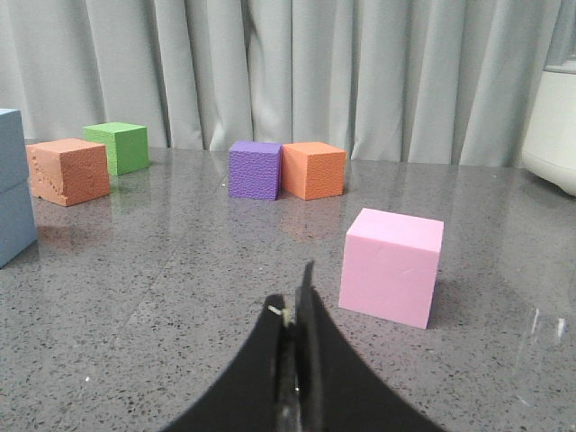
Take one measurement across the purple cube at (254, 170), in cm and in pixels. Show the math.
Real size ≈ 6.2 cm
Edge pixels: (229, 169), (280, 171)
Apparent size = √((280 - 229)² + (171 - 169)²) = 51 px
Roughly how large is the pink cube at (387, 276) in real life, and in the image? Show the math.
Real size ≈ 7.8 cm
Edge pixels: (380, 317), (398, 214)
Apparent size = √((398 - 380)² + (317 - 214)²) = 105 px
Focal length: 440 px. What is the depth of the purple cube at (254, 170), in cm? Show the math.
Depth = focal length × real size / apparent size = 440 × 6.2 / 51 = 53.5 cm
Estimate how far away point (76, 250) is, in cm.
39.3
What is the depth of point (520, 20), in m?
0.694
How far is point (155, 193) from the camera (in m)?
0.549
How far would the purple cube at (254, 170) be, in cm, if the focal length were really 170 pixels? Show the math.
Depth = focal length × real size / apparent size = 170 × 6.2 / 51 = 20.7 cm
